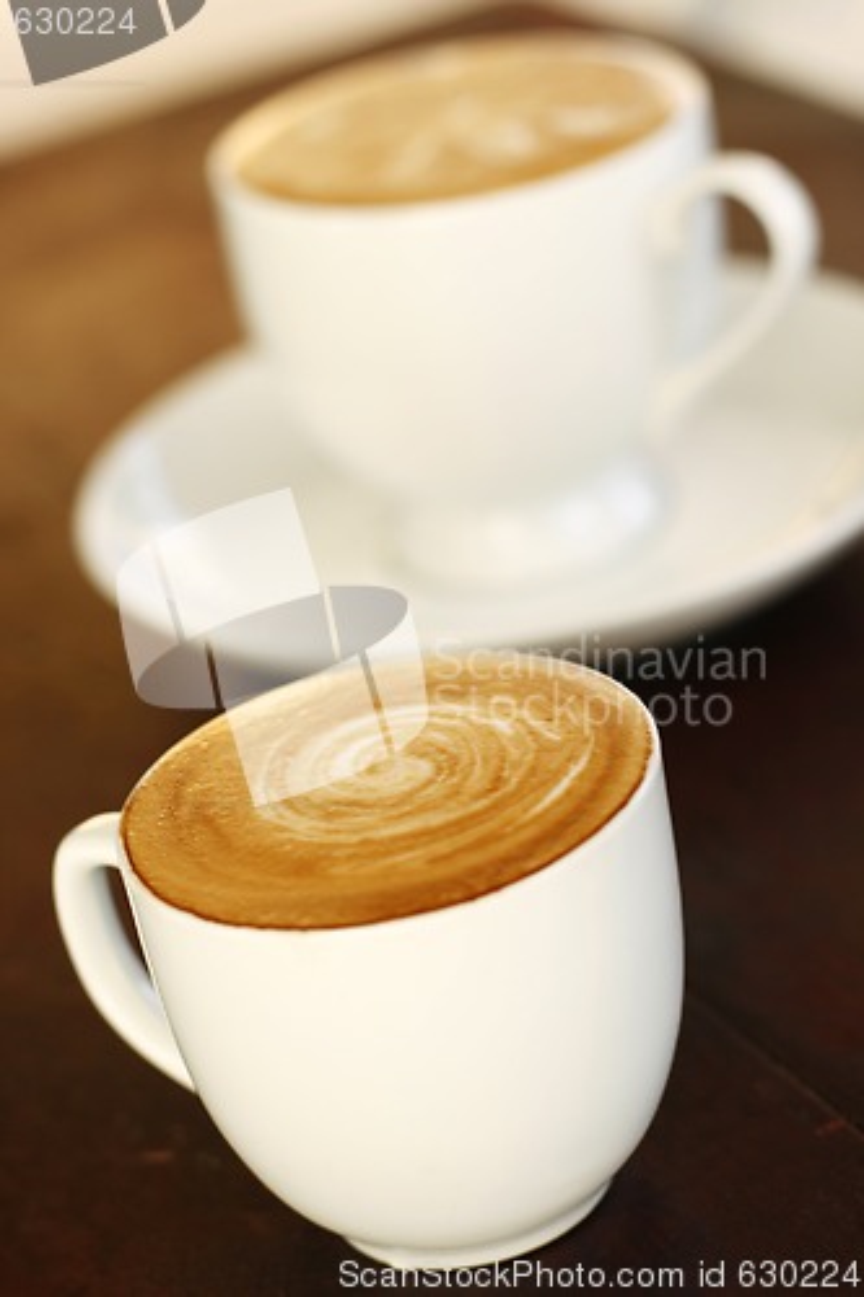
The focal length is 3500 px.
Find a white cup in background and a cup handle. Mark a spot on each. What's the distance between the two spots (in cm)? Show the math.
White cup in background: pixel (507, 325), depth ≈ 66.4 cm
Cup handle: pixel (782, 260), depth ≈ 68.3 cm
Offset in the image plane ≈ 5.6 cm
Depth offset = 68.3 − 66.4 = 1.9 cm
Straight-line distance = √(offset in the image plane² + depth offset²) = √(5.6² + 1.9²) = 5.9 cm
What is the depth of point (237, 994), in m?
0.44
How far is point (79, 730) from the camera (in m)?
0.64
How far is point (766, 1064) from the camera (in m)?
0.51
